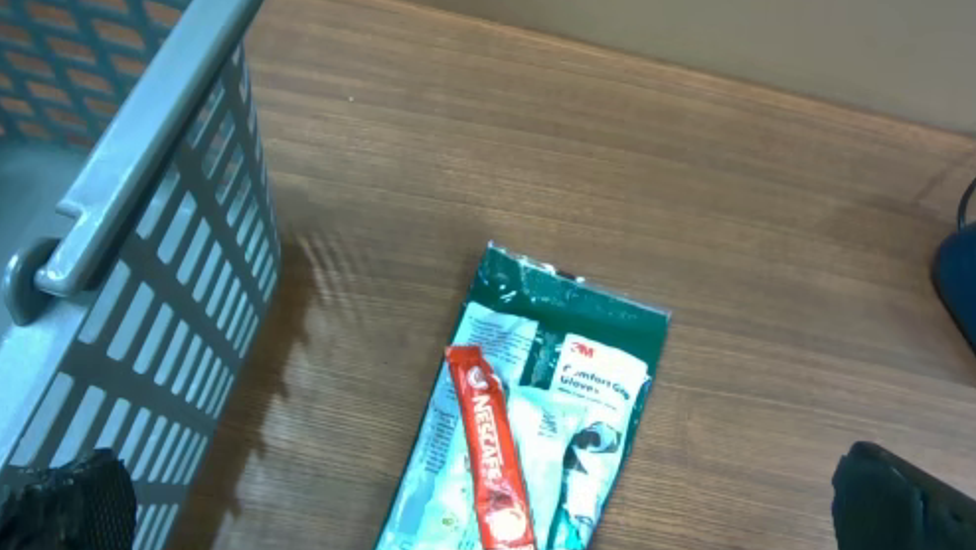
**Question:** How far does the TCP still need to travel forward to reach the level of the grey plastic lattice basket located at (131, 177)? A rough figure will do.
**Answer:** That'd be 9cm.

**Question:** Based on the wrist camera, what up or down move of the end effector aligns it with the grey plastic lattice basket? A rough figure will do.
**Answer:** A correction of 2cm up.

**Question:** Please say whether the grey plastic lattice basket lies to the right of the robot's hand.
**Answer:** no

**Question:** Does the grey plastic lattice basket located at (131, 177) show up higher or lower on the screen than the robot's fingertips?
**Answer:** In the picture, the grey plastic lattice basket located at (131, 177) appears higher than the robot's fingertips.

